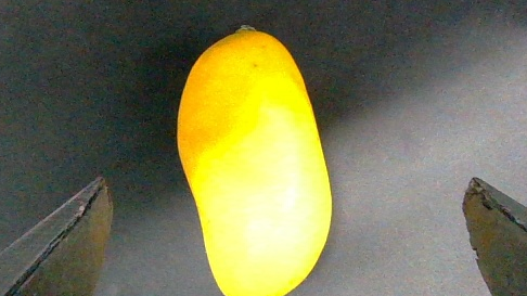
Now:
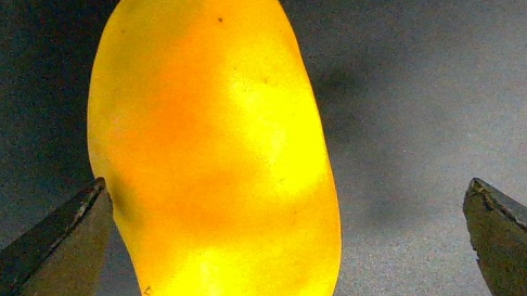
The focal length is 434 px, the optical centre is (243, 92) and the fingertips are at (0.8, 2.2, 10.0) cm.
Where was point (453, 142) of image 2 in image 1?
[415, 153]
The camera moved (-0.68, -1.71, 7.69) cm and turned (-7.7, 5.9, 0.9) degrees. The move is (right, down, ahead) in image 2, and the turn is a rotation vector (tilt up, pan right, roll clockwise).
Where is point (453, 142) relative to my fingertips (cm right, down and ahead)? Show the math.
Match in image 1: (415, 153)
Lens distortion: small
Without the rotation = (415, 153) rotated by (7.7, -5.9, -0.9) degrees = (364, 91)
Parallax in x = 364 - 453 = -89 px
Pixels from centre = 364 - 243 = 121 px
Depth = (focal length * move right - pixels from centre * move ahead) / parallax = (434 * (-0.68) - 121 * 7.69) / (-89) = (-295.12 - 930.49) / (-89) = -1225.61 / (-89) = 13.8 cm
Right of the camera = (x - centre x) * depth / focal length = (453 - 243) * 13.8 / 434 = 6.7 cm
Down from the camera = (y - centre y) * depth / focal length = (142 - 92) * 13.8 / 434 = 1.6 cm
From the fingertips = (right, down, depth) - fingertips = (6.7, 1.6, 13.8) - (0.8, 2.2, 10.0) = (5.9, -0.6, 3.8) cm
If I closed now, would that point be between the fingertips? no
